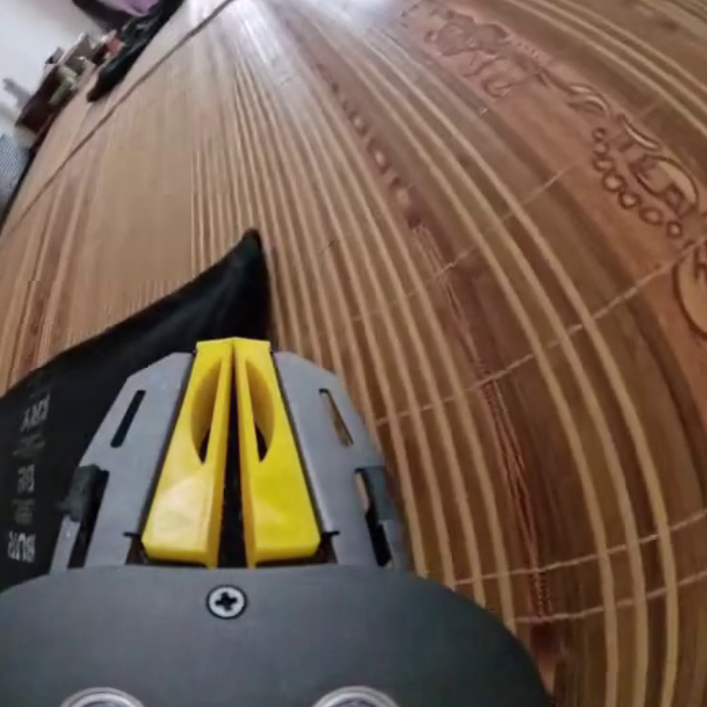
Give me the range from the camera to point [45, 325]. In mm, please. 540 millimeters
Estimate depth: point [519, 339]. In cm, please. 19.8 centimeters
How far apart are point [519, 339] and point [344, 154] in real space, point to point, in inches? 8.6 inches
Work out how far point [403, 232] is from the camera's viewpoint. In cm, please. 25.6 centimeters
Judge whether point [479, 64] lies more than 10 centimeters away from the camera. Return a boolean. true
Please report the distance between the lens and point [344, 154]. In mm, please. 309 millimeters
